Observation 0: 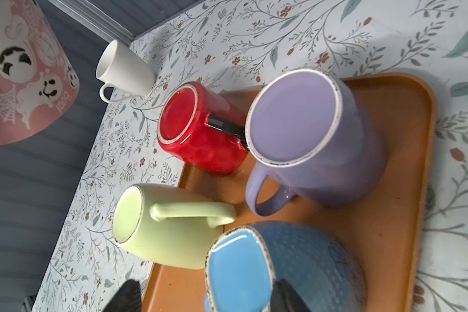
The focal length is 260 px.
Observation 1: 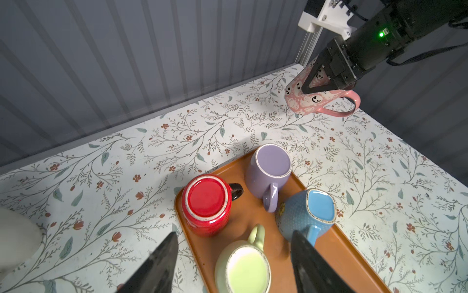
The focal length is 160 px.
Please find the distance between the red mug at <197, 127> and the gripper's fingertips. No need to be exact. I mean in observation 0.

19 cm

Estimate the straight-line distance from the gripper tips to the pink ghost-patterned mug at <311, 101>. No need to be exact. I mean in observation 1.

33 cm

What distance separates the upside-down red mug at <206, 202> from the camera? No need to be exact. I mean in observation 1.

26 cm

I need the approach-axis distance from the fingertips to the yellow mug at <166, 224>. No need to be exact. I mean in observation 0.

13 cm

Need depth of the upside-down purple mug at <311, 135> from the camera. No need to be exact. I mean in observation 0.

17 cm

